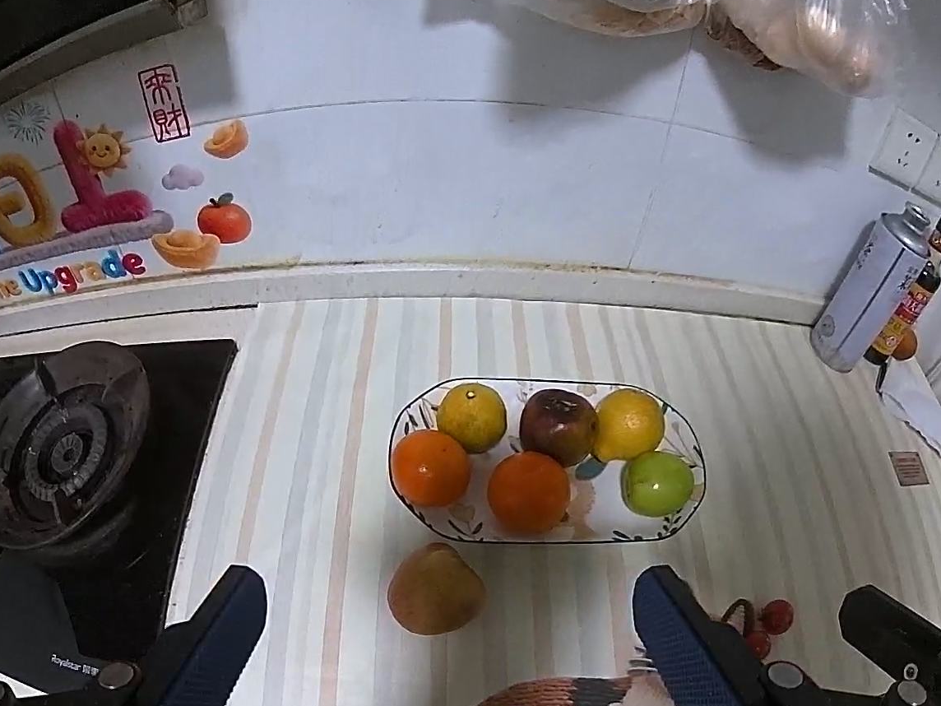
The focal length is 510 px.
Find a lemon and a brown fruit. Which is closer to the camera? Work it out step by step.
Lemon: at (473, 413), depth ≈ 40.0 cm
Brown fruit: at (436, 595), depth ≈ 32.1 cm
Depths: 32.1 < 40.0
Answer: brown fruit
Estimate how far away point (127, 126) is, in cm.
35.4
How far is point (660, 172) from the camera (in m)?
0.42
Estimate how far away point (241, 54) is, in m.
0.32
